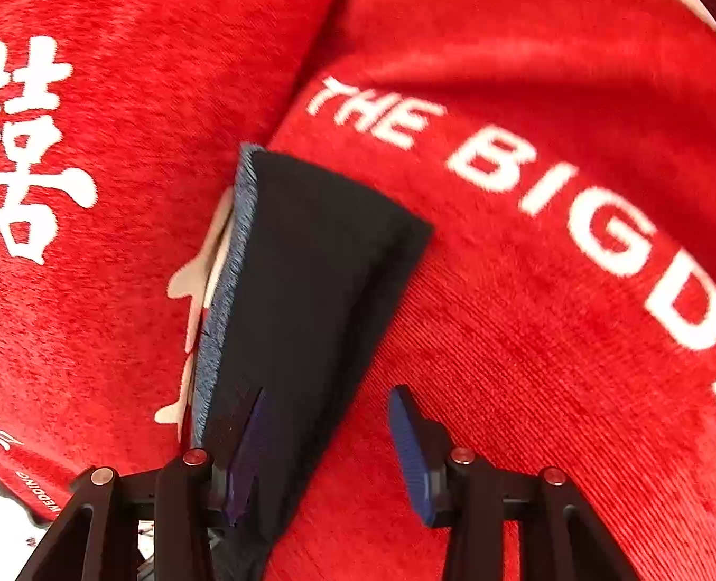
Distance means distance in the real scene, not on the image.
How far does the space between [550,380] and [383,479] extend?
0.305 feet

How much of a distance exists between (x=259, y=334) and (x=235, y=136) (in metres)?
0.151

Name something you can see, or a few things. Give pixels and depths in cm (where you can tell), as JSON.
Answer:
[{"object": "pants", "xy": [302, 289], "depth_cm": 15.8}, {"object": "red seat", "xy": [573, 322]}]

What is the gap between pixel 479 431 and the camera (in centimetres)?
11.1

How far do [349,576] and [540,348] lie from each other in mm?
182

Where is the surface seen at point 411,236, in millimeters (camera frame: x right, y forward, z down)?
(22, 128, -22)

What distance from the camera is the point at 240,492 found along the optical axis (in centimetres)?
7.0

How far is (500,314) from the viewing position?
0.372 feet

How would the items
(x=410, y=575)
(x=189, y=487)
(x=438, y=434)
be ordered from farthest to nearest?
(x=410, y=575)
(x=438, y=434)
(x=189, y=487)

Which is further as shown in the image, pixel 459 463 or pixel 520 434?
pixel 520 434

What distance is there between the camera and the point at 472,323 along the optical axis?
12.0 centimetres

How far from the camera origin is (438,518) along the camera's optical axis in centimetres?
6.0

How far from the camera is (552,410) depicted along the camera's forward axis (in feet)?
0.309

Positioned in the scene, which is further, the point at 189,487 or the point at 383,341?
the point at 383,341

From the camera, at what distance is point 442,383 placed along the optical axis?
0.124 m

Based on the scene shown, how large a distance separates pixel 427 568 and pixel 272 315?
158 mm

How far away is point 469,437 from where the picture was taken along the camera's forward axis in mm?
113

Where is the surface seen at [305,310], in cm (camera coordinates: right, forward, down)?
(-2.5, 15.7, 0.9)
